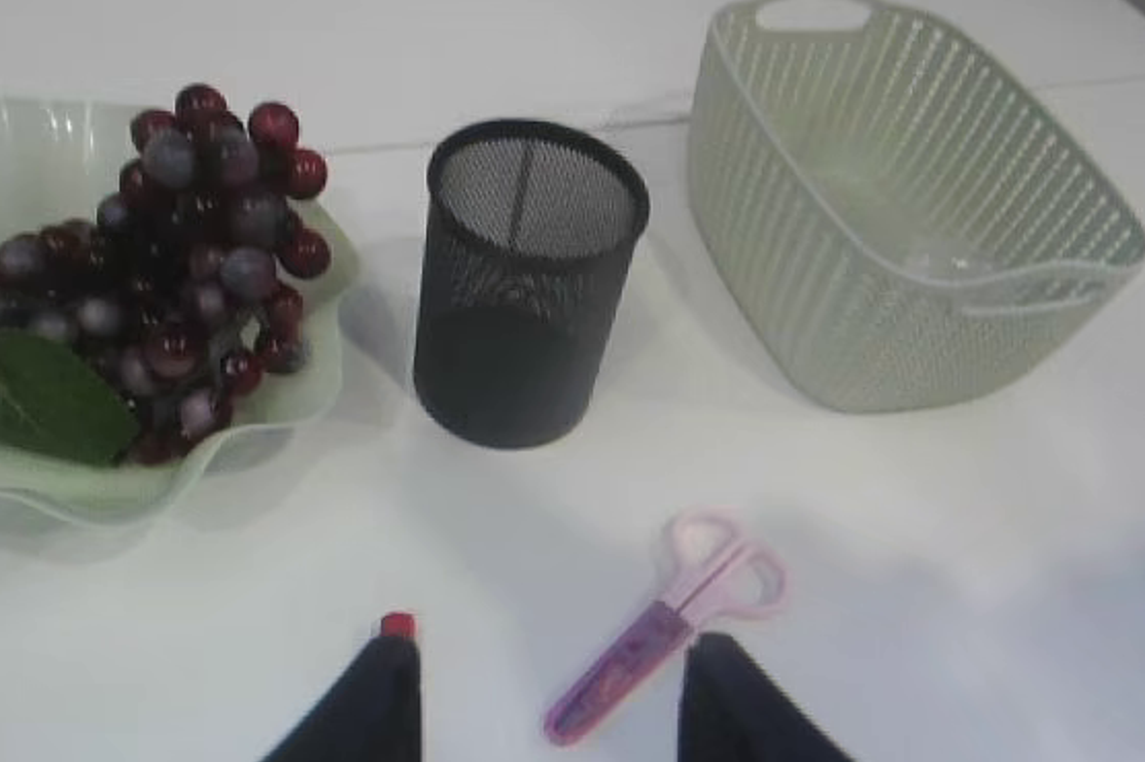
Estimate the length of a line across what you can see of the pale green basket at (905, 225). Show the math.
Real size ~ 18.2 cm
Edges: (737, 308), (1011, 74)
Size in pixels = sqrt((1011 - 737)**2 + (308 - 74)**2) = 360 px
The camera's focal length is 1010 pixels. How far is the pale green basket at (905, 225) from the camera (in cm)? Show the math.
Depth = focal length * real size / size in pixels = 1010 * 18.2 / 360 = 51.1 cm
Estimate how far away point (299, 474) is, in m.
0.397
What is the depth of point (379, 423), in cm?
42.2
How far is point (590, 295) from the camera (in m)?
0.364
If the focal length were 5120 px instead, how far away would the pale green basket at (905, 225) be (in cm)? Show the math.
Depth = focal length * real size / size in pixels = 5120 * 18.2 / 360 = 258.8 cm
